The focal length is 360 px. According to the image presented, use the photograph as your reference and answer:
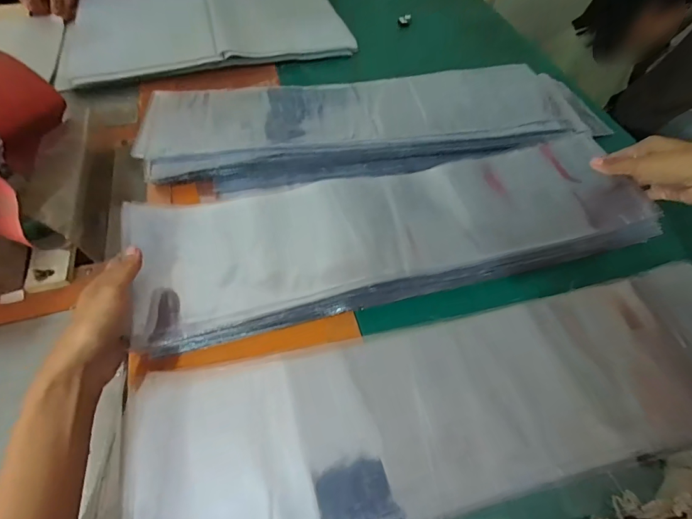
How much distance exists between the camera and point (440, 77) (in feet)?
1.719

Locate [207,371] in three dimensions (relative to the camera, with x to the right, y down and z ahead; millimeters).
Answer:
(-130, 105, 334)

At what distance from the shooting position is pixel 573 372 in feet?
1.101

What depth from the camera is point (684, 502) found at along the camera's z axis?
25.3 centimetres

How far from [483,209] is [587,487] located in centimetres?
26.9

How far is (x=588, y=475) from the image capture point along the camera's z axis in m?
0.284

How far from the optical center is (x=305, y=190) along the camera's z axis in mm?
404

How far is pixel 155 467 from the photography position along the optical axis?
27.8 cm

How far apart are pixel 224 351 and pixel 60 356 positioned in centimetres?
13.2

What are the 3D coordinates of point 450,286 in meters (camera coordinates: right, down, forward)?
(0.112, 0.029, 0.379)

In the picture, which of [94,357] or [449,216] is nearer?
[94,357]

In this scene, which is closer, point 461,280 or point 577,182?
point 461,280

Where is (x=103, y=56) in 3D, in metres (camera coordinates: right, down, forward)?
(-0.408, -0.342, 0.606)

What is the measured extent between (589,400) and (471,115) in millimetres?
389

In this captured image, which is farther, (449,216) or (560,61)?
(560,61)

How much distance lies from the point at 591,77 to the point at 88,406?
1769mm

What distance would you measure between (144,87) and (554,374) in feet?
2.279

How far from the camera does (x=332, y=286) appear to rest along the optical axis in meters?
0.353

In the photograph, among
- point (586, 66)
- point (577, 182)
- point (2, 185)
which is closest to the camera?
point (2, 185)

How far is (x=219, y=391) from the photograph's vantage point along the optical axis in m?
0.323

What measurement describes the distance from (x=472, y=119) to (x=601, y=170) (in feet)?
0.603

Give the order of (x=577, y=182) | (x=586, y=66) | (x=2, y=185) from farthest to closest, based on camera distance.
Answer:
(x=586, y=66), (x=577, y=182), (x=2, y=185)

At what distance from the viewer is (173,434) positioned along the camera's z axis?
0.963 ft
